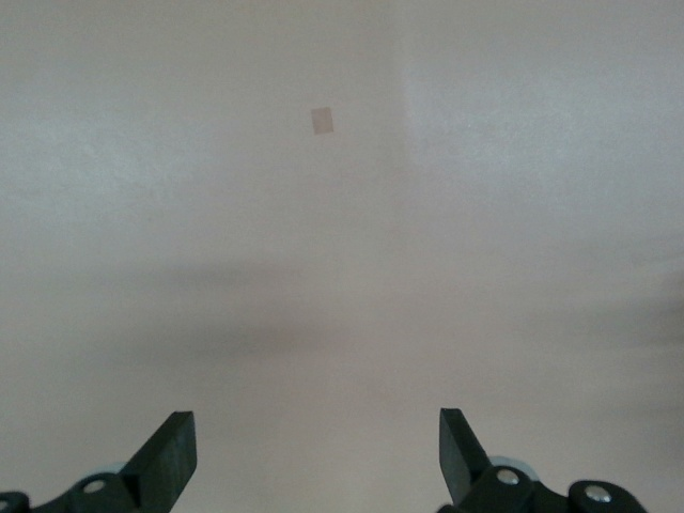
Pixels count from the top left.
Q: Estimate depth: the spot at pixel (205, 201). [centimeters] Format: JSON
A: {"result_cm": 52.5}
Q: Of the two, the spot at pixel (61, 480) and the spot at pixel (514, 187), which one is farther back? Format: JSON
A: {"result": "spot at pixel (61, 480)"}
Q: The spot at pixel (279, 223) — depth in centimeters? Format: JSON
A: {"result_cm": 52.5}
